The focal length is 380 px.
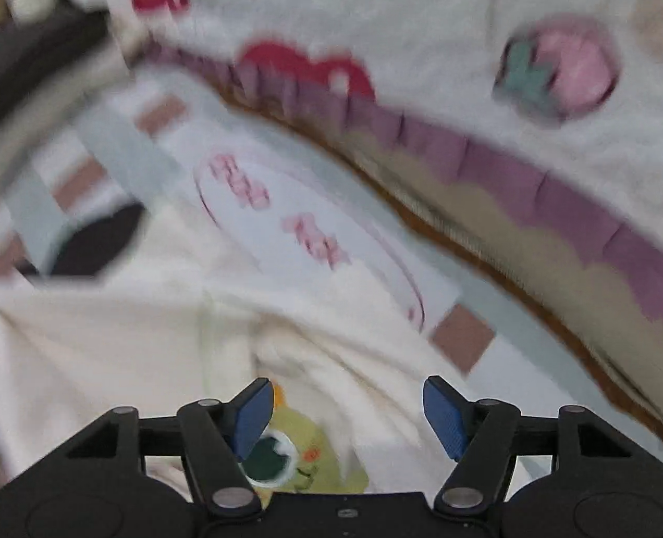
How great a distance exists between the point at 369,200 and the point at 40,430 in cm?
38.4

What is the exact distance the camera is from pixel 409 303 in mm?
316

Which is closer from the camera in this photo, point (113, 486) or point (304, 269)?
point (113, 486)

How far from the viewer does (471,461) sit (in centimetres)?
6.2

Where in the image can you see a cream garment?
(134, 343)

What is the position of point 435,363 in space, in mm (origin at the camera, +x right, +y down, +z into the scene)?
(78, 71, 284)

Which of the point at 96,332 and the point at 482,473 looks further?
the point at 96,332

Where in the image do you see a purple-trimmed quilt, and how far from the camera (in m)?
(509, 41), 0.180 m

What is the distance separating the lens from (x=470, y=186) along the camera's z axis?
0.284m

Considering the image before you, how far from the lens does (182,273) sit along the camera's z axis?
1.053 feet

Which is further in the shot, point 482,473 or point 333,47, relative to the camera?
point 333,47

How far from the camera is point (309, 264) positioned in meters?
0.332

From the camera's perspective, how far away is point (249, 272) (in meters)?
0.327

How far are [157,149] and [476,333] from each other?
0.379 meters

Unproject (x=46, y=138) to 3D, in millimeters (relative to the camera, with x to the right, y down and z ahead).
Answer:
(-399, -190, 420)

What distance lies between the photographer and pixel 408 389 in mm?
276

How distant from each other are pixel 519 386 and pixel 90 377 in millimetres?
364

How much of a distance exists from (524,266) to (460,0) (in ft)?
0.702

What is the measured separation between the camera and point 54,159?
0.405 metres
